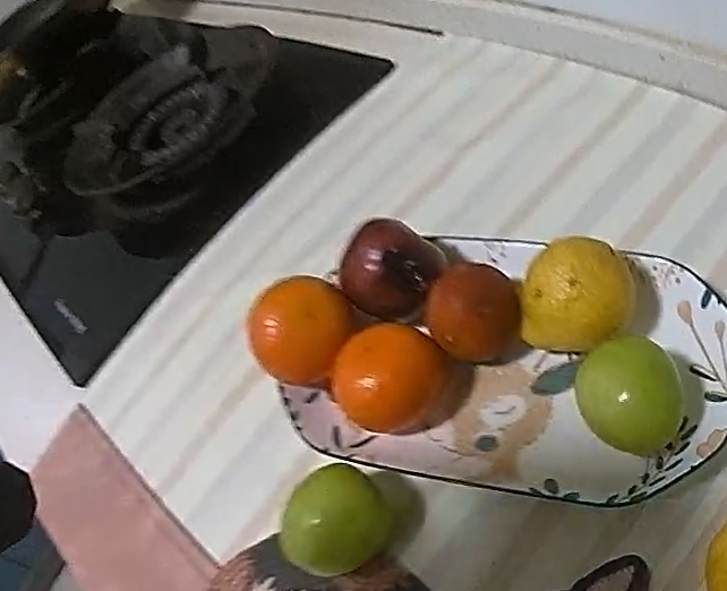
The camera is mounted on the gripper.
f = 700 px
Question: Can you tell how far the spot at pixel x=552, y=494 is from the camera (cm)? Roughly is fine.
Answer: About 32 centimetres

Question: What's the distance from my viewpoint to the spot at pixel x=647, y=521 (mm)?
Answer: About 323 millimetres

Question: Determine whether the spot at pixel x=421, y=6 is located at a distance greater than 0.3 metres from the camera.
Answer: Yep

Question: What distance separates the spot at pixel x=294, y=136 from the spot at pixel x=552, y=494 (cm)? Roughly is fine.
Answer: About 42 centimetres

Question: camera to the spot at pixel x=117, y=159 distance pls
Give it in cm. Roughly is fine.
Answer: About 71 centimetres

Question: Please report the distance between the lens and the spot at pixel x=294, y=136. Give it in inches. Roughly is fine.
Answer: About 25 inches

